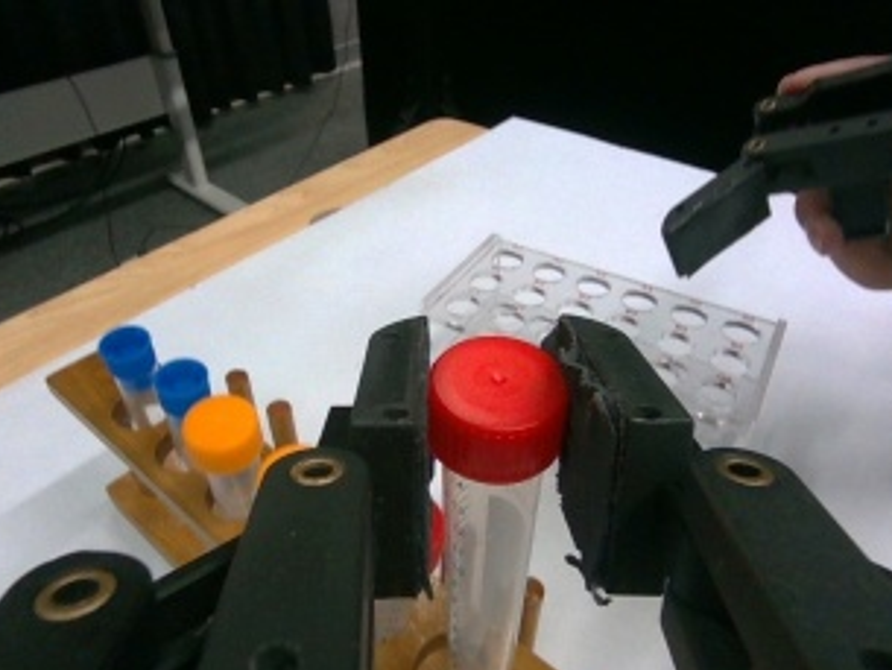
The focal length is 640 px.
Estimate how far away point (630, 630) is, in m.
0.257
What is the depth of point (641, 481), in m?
0.072
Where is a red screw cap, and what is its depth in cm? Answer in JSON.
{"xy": [498, 399], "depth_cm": 8.5}
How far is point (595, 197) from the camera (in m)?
0.538
